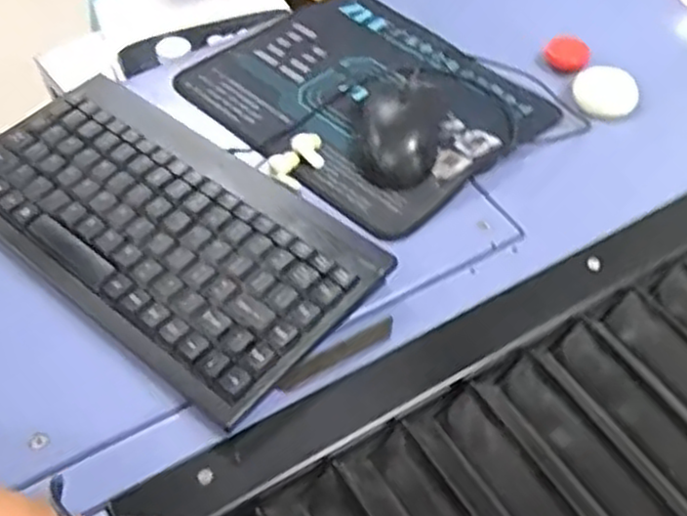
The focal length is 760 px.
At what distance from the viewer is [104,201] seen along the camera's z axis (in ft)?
1.672

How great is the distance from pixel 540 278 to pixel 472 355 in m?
0.079

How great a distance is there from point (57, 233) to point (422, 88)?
28.5 centimetres

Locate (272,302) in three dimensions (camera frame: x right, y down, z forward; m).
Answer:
(-0.042, 0.026, 0.451)

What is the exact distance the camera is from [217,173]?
1.750 ft

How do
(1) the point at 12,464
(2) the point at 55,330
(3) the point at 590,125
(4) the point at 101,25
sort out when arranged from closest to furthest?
(1) the point at 12,464 < (2) the point at 55,330 < (3) the point at 590,125 < (4) the point at 101,25

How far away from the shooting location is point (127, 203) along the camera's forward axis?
19.93 inches

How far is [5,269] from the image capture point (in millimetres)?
489

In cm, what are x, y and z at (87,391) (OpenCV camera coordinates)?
(-14.6, 7.6, 43.9)

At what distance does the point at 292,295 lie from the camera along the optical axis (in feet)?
1.490

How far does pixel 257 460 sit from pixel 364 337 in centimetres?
9.7

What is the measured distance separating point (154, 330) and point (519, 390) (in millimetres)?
216

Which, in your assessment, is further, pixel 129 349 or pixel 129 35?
pixel 129 35

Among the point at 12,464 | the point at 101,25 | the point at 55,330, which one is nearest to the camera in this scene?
the point at 12,464

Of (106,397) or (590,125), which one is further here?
(590,125)

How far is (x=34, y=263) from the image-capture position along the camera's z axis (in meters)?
0.487

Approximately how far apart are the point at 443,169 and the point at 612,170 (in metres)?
0.126

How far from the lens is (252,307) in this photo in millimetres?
449

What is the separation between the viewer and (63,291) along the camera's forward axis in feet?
1.548

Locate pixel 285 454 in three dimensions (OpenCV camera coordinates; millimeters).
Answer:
(-32, 107, 416)

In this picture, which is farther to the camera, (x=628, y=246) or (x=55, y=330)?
(x=628, y=246)

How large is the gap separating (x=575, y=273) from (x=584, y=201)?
64mm

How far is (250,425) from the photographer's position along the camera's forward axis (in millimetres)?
426
